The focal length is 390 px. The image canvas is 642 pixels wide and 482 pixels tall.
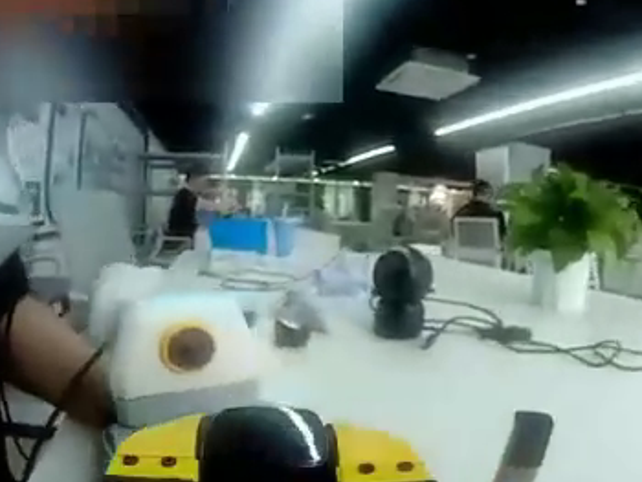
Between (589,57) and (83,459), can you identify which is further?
(589,57)

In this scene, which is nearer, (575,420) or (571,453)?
(571,453)

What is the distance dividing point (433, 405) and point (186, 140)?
18.704ft

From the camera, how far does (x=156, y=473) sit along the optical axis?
0.070 metres

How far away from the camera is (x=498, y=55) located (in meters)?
3.492

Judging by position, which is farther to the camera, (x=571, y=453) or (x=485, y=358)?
(x=485, y=358)

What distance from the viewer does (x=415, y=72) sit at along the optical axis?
397.5 centimetres

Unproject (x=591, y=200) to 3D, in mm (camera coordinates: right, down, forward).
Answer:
(555, -81, 653)

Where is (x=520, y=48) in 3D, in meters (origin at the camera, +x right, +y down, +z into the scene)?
(2.062, -1.928, 3.232)

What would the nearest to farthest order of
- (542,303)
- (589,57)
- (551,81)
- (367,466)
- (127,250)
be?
(367,466) < (542,303) < (127,250) < (589,57) < (551,81)

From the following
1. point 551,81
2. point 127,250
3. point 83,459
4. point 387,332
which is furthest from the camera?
point 551,81

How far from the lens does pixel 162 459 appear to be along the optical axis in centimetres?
7.5

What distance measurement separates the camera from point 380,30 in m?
3.409

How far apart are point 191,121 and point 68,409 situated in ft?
18.916

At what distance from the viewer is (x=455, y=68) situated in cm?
376.1

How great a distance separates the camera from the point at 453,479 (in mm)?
239

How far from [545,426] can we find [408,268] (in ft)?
1.359

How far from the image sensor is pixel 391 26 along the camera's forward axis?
3.320 m

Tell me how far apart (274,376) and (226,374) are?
0.840 feet

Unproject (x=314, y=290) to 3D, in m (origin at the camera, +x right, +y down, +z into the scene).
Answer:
(-0.014, 0.113, 0.881)

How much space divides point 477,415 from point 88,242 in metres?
1.313

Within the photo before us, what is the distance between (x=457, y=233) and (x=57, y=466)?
3.812 metres

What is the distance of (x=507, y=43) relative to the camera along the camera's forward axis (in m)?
3.203
